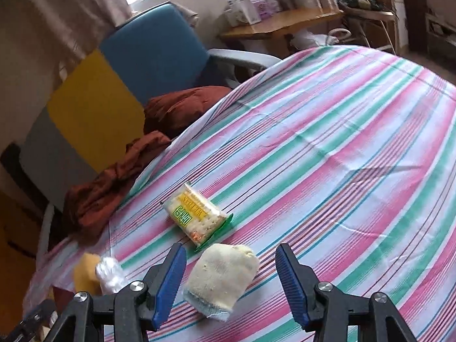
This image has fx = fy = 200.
A scanner reads this picture one horizontal line at a time, beginning with the top line. Which of the sock at (221, 277) or the cracker packet at (195, 215) does it reach first?
A) the sock
B) the cracker packet
=> B
If the camera fired its flash, would the sock at (221, 277) catch less of that light than the cracker packet at (195, 215)?
A) no
B) yes
=> A
